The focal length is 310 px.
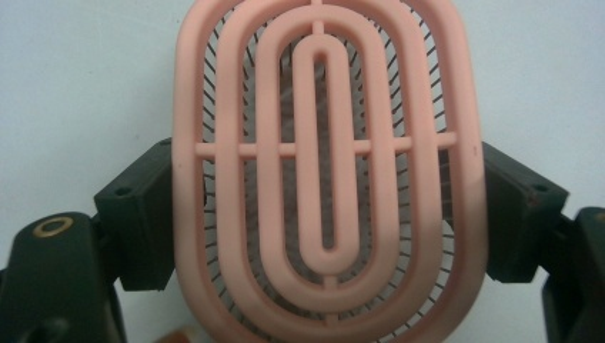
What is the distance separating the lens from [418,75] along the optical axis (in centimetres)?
7.5

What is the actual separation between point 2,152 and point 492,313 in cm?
18.2

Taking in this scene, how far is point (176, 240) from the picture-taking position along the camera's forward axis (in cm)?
7.5

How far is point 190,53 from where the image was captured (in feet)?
0.257

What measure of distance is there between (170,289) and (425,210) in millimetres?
87

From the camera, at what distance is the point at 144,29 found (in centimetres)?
11.6

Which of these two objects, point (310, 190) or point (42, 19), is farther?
point (42, 19)

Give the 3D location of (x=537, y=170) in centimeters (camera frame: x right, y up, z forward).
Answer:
(8.4, 0.0, 11.1)

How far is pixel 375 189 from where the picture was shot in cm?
7.2

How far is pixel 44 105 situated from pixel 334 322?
0.409ft

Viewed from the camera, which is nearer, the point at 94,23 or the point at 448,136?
the point at 448,136

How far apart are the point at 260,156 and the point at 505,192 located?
0.057 metres

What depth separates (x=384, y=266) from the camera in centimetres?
7.1

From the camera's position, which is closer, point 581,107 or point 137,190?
point 137,190

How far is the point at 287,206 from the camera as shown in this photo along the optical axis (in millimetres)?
99

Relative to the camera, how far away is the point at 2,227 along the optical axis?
0.107 meters

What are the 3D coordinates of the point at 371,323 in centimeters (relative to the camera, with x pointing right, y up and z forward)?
(1.6, -3.5, 7.2)

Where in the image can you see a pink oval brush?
[328,152]
